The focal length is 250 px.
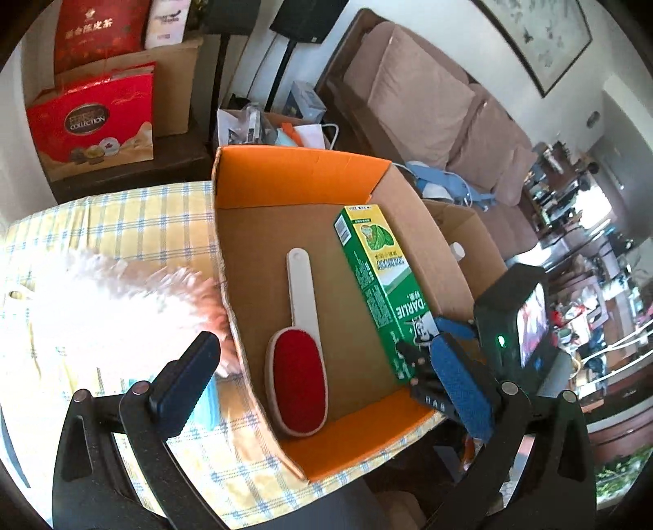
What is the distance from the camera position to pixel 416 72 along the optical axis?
0.645m

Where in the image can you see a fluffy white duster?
(106, 298)

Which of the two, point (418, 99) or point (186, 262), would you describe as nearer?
point (186, 262)

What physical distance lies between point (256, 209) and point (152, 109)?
0.385m

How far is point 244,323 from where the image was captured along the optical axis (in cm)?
23.8

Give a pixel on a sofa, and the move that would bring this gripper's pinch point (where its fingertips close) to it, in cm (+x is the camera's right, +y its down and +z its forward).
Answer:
(432, 106), offset (43.3, -65.5, 62.3)

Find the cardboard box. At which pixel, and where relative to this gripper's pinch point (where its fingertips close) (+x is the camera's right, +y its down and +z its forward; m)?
[294,175], offset (-0.033, -0.147, 0.164)

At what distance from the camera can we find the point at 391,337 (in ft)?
0.892

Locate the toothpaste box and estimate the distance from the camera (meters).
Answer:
[379,285], 0.280 meters

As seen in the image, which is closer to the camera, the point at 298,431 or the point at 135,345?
the point at 135,345

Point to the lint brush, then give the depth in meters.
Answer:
[300,359], 0.224 meters

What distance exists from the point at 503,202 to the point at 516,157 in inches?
12.67

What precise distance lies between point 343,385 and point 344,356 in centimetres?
3.2

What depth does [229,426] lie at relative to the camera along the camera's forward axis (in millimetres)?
186

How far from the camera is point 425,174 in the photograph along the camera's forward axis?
0.741 m

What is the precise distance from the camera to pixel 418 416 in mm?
190

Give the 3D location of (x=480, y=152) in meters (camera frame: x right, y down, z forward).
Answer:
(0.839, -0.601, 1.024)

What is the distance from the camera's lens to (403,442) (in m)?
0.229

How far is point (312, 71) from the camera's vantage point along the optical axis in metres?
0.777

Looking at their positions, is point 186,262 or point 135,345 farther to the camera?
point 186,262

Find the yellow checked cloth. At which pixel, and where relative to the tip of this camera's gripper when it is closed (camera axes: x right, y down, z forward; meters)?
(122, 216), offset (-0.239, -0.095, 0.097)

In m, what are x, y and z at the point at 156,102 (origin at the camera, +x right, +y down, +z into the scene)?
(-0.397, -0.394, 0.405)
